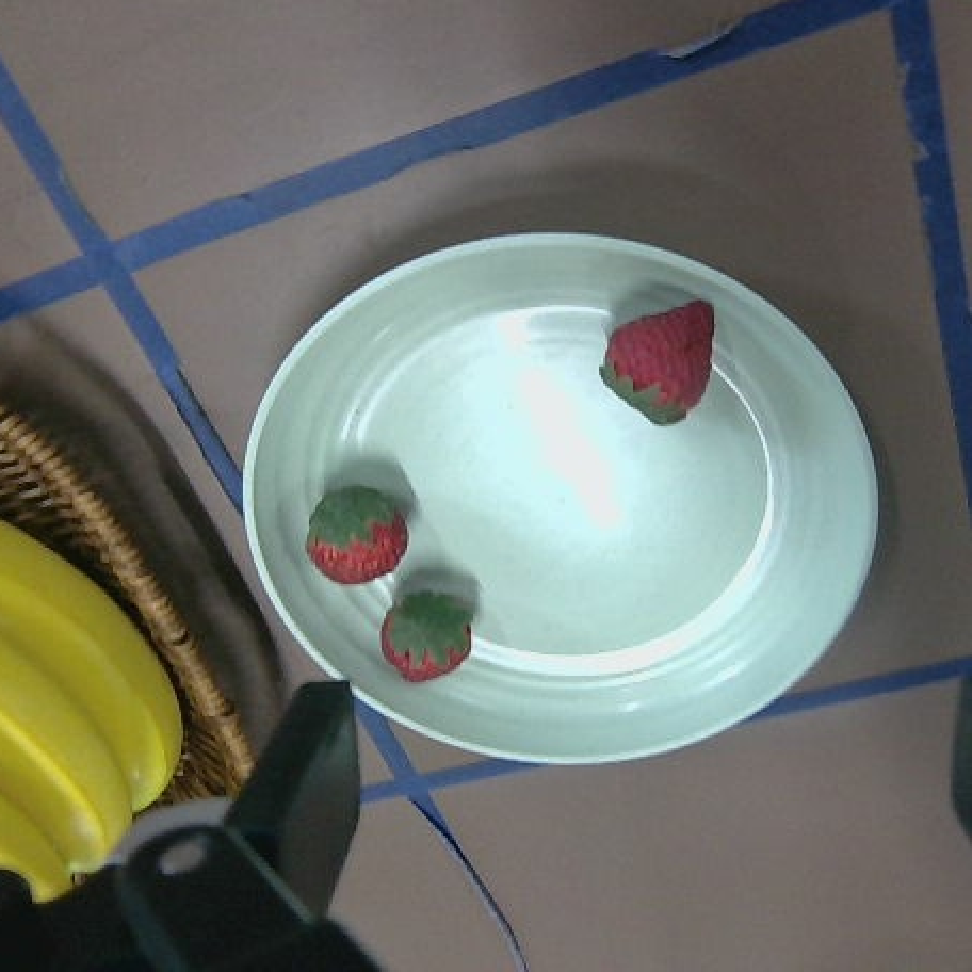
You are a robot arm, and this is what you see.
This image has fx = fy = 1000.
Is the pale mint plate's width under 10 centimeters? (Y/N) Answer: N
